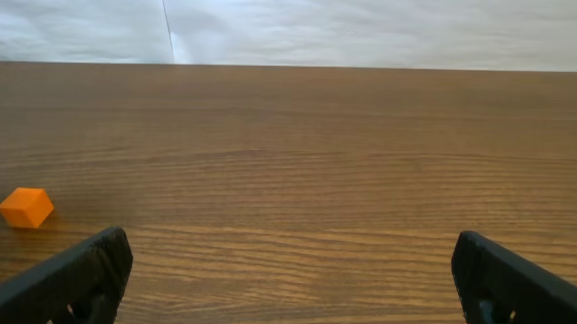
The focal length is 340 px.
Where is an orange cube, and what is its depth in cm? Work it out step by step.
Position in the image: (26, 208)
Opposite edges: (12, 193), (41, 222)
Apparent size = √((41 − 12)² + (222 − 193)²) = 41 px
Physical size ≈ 3.8 cm
Depth = focal length × physical size ÷ apparent size = 340 × 3.8 ÷ 41 = 31.5 cm
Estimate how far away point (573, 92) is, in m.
0.541
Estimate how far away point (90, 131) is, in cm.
44.1
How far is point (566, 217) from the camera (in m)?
0.327
